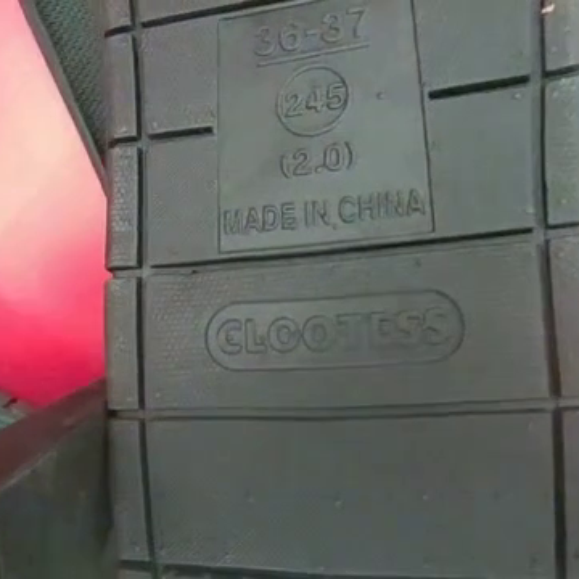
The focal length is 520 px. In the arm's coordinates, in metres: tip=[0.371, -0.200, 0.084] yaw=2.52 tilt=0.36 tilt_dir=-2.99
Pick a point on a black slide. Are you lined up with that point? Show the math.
Black slide: at (341, 242)
Spot straight below the gripper: (340, 381)
Error right in the picture ≈ -0.010 m
Error up in the picture ≈ 0.029 m
Picture right, in the arm's axes = (cos(yaw), sin(yaw)) = (cos(2.52), sin(2.52)) = (-0.813, 0.582)
Picture up, in the arm's axes = (-sin(yaw), cos(yaw)) = (-0.582, -0.813)
Move = error right × picture right + error up × picture up = -0.010 × (-0.813, 0.582) + 0.029 × (-0.582, -0.813) = (-0.009, -0.029) m
New position = tip + move = (0.371, -0.200) + (-0.009, -0.029) = (0.362, -0.229) m
Distance to move = √((-0.009)² + (-0.029)²) = 0.030 m
Lined up (within 0.02 m)? 0.030 ≥ 0.02, so no
